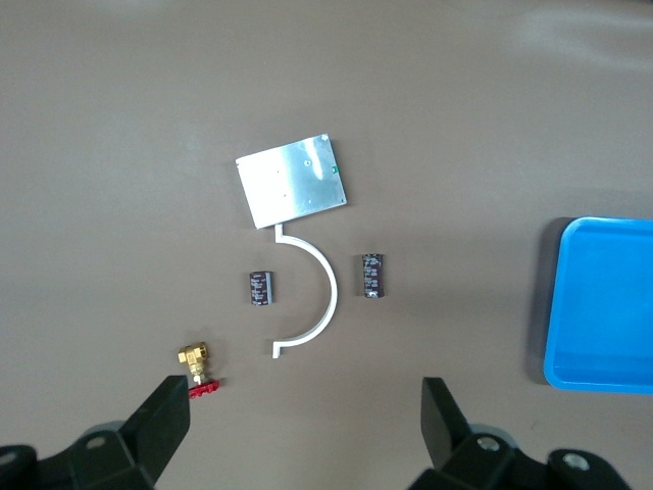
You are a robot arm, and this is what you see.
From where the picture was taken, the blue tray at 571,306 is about 60.8 cm away.
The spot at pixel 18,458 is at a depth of 9.7 cm.
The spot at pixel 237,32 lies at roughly 55.0 cm from the camera.
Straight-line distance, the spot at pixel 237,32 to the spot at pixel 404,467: 70.8 cm.
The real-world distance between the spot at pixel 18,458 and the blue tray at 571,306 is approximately 68.3 cm.
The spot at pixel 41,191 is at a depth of 56.8 cm.
